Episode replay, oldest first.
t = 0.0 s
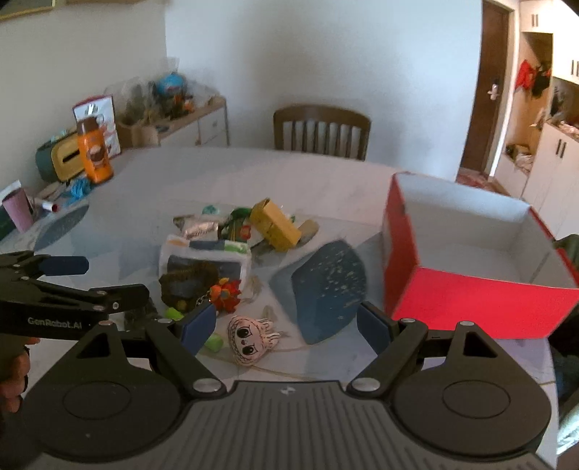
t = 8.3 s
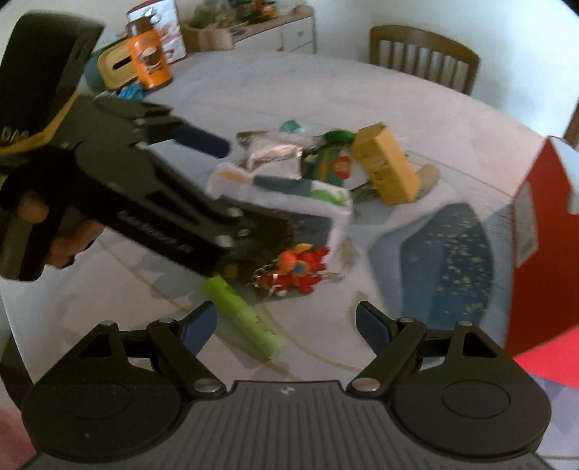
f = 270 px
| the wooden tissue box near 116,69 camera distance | 50.8 centimeters |
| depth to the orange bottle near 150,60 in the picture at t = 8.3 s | 44.8 centimeters |
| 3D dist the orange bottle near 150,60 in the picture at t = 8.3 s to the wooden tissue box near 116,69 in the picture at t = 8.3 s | 17.5 centimeters |
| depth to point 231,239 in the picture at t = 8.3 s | 11.1 centimeters |
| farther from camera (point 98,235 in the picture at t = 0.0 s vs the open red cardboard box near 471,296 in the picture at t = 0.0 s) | Point 98,235 in the picture at t = 0.0 s |
